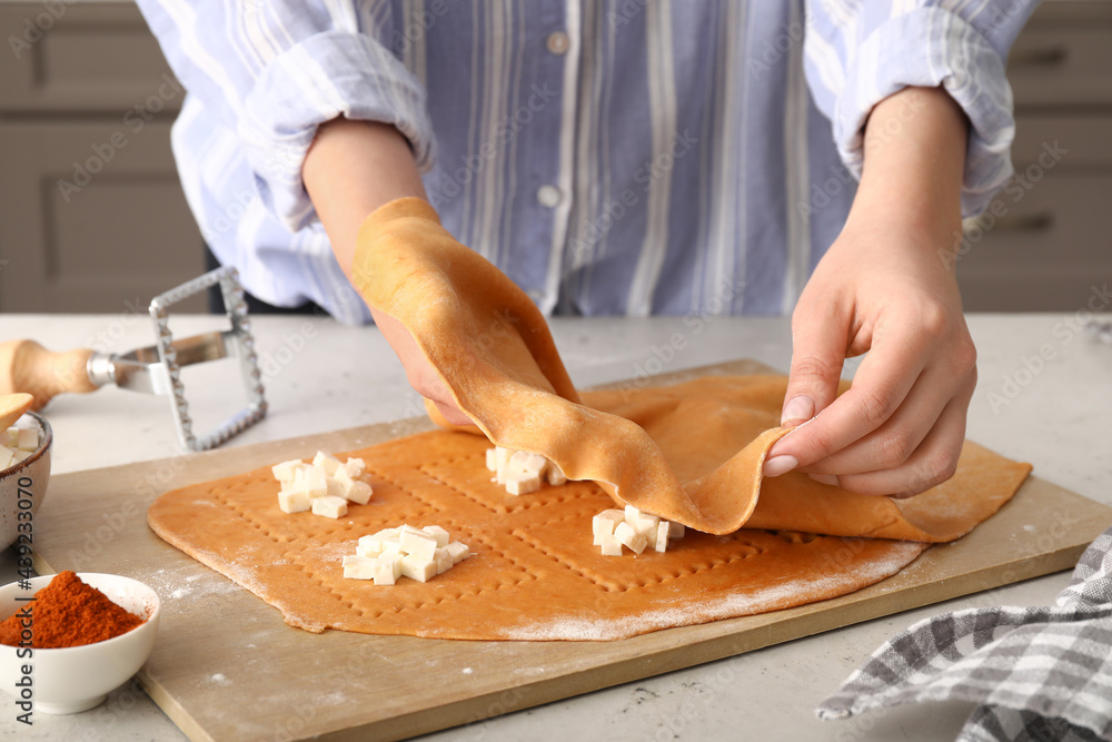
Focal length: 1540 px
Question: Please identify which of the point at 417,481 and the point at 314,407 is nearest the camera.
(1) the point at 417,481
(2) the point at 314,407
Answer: 1

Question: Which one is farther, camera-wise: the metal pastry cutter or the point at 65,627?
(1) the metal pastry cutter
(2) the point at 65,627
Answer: 1

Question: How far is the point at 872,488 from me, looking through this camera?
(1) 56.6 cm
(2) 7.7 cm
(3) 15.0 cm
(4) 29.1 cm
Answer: 1

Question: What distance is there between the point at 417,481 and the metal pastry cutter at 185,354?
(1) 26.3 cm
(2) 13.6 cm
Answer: 2

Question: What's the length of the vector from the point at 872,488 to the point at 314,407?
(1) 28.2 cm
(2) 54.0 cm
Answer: 1

